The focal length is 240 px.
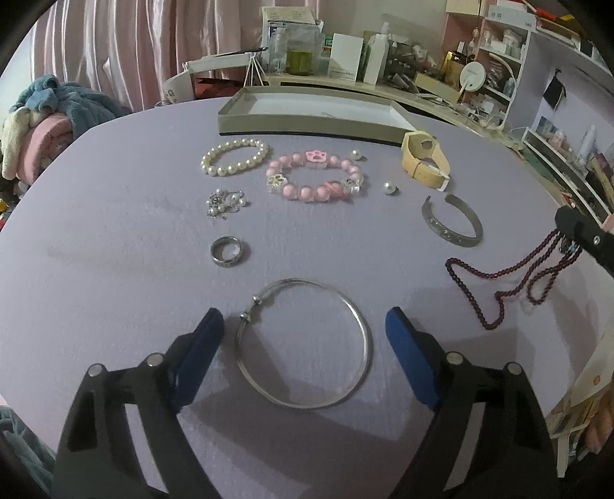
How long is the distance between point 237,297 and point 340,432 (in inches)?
3.59

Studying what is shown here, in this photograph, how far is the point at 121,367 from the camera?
90mm

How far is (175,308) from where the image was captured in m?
0.12

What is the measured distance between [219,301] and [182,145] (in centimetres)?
22.4

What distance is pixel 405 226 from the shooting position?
0.18 m

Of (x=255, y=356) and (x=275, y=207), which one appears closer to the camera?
(x=255, y=356)

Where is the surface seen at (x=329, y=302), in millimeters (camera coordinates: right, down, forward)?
(13, 29, 132)

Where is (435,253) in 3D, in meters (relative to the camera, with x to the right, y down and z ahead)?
(0.100, 0.002, 0.163)

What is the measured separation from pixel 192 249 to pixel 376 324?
0.412 feet

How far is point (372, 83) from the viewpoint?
0.70 meters

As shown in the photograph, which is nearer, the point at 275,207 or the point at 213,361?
the point at 213,361

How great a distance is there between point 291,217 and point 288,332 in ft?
0.28

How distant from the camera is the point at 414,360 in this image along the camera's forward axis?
80mm

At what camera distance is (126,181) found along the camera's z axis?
0.19m

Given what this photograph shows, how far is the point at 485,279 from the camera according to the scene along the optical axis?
0.498 ft

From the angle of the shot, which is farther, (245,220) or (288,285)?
(245,220)

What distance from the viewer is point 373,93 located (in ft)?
2.10
